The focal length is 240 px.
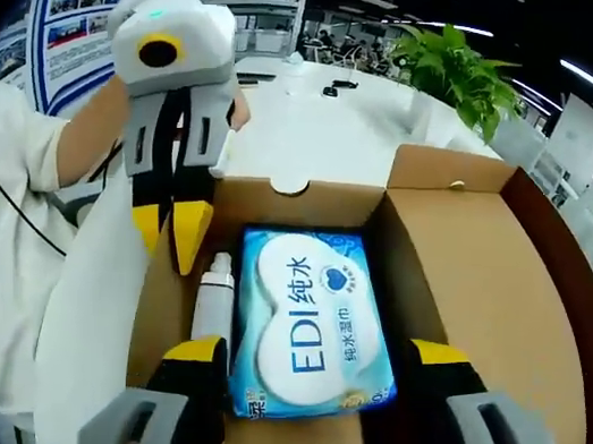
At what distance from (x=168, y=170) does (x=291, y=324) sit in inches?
4.72

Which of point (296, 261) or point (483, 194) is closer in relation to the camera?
point (296, 261)

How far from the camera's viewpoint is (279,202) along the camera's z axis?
17.6 centimetres

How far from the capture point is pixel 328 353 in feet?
0.373

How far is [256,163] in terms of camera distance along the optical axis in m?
0.346

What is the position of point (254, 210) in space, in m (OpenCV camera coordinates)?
(-0.032, -0.009, 0.178)

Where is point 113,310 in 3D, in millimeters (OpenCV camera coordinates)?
(-170, 78, 161)

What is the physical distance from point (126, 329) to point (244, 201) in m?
0.155

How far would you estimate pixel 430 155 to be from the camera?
0.160m

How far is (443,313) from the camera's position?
0.347ft

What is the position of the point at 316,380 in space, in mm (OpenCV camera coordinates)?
(10, 81, 103)

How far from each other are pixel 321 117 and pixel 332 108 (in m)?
0.102

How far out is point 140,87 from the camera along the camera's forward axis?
0.372 ft

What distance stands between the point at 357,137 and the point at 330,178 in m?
0.192

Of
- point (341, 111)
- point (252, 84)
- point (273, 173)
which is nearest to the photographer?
point (273, 173)

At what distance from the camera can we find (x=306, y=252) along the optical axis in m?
0.160

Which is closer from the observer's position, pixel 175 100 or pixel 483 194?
pixel 175 100

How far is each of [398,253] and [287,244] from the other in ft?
0.255

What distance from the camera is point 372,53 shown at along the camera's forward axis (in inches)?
157.47

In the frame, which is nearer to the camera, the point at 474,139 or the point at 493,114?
the point at 493,114

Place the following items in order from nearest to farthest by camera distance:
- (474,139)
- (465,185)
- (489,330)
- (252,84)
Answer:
(489,330), (465,185), (252,84), (474,139)

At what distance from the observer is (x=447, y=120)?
18.59 inches

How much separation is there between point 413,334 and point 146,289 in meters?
0.154
